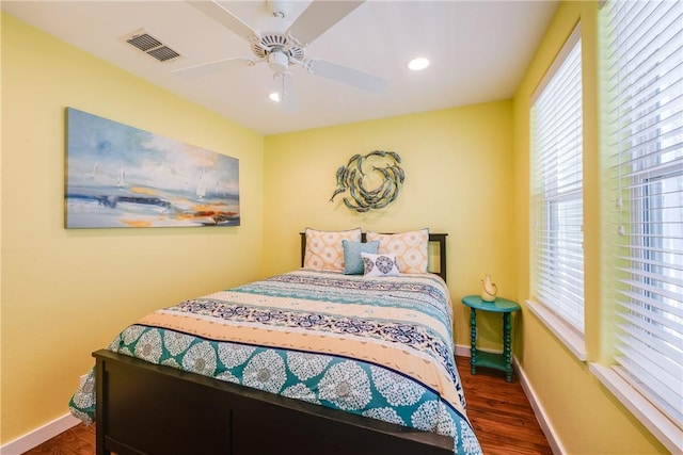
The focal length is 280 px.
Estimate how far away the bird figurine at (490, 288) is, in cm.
249.4
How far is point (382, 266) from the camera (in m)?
2.580
